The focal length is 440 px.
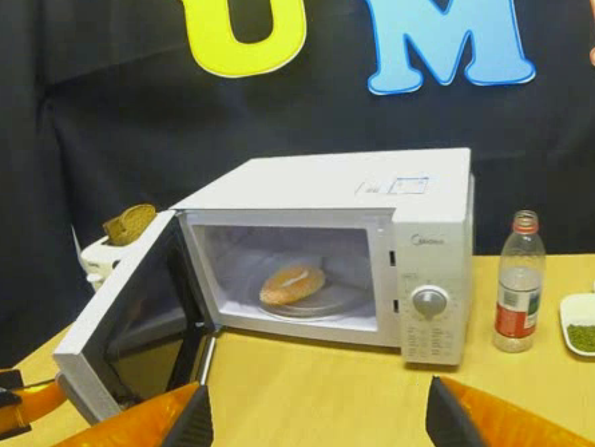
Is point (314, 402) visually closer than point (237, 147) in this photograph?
Yes

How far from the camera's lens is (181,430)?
114 mm

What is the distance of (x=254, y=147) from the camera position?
868mm

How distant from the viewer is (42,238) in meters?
1.020

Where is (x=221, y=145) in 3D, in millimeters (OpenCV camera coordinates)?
(-163, -188, 893)

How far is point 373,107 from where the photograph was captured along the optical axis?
751mm

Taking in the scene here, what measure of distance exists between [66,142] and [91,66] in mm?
232

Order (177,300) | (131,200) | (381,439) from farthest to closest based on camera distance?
(131,200) → (177,300) → (381,439)

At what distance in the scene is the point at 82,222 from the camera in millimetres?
1063

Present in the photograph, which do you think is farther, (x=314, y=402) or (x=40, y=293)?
(x=40, y=293)

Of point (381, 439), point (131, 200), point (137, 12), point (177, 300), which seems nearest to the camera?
point (381, 439)

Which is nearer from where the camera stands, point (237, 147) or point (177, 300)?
point (177, 300)

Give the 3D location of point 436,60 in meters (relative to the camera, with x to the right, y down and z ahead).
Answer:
(0.243, -0.323, 0.676)

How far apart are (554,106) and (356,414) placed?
25.18 inches

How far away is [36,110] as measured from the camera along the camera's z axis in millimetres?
941

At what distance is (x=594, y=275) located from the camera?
2.031 ft

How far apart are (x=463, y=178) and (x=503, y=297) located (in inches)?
7.26

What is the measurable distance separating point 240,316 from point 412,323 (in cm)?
28.6

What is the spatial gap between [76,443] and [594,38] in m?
0.856

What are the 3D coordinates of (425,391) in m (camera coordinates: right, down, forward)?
(0.160, 0.242, 0.489)

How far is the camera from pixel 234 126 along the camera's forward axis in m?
0.866

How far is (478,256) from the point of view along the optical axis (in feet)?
2.533

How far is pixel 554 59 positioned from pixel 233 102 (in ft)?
2.065
